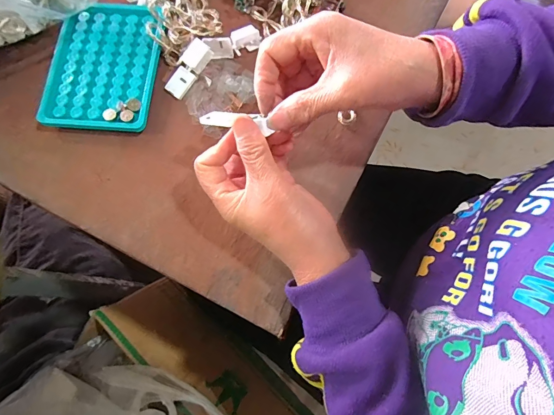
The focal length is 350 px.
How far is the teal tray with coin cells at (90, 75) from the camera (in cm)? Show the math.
Opposite edges: (98, 3), (98, 130)
Real size ~ 11.8 cm
Size in the image = 130 - 3 = 127 px
Distance = focal length * real size / size in the image = 350 * 11.8 / 127 = 32.5 cm
